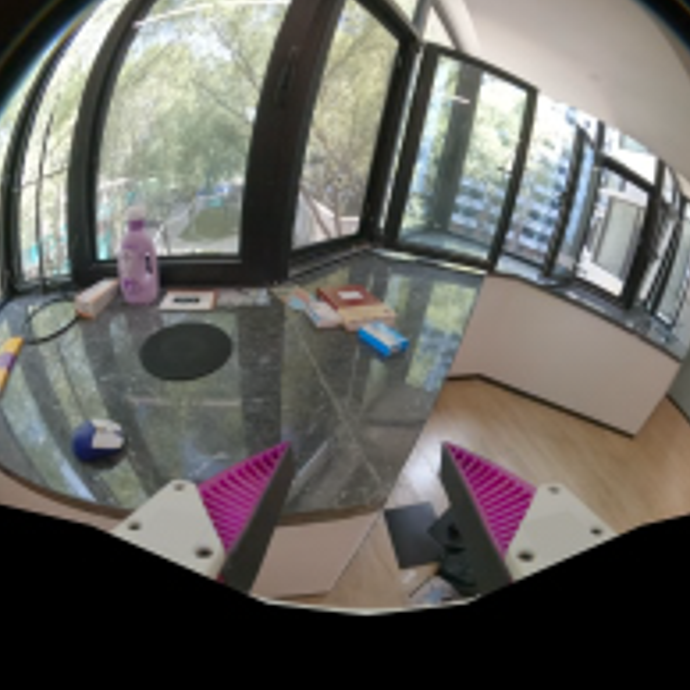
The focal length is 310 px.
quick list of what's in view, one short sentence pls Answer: A stone counter with a bottle, a flat mat, a few small boxes and a small blue-and-white object, plus windows, a floor and two gripper fingers.
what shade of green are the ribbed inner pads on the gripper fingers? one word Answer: Magenta
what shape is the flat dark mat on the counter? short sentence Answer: The mat is round.
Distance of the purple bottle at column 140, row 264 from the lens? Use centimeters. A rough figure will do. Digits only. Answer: 68
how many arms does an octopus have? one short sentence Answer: An octopus has eight arms.
